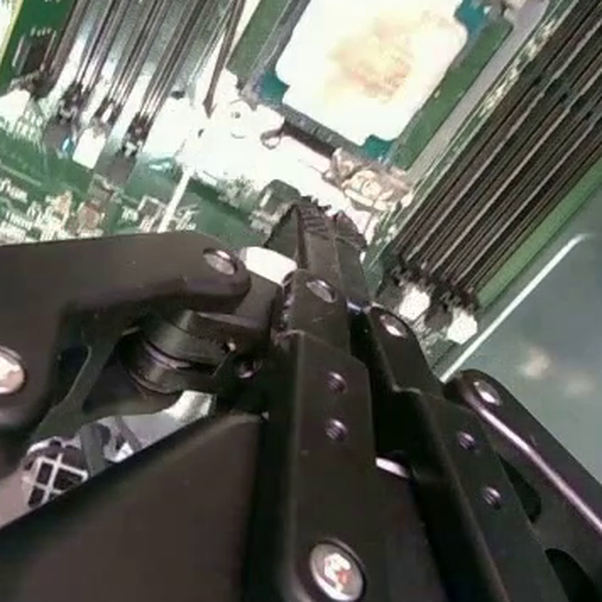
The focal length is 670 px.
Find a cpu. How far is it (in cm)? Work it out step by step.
Location: (399, 36)
Edge pixels: (308, 5), (434, 88)
Apparent size = √((434 − 308)² + (88 − 5)²) = 151 px
Actual size ≈ 4.3 cm
Depth = focal length × actual size ÷ apparent size = 670 × 4.3 ÷ 151 = 19.1 cm
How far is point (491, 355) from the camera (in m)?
0.234
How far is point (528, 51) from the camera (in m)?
0.193
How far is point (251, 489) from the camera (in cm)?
7.5
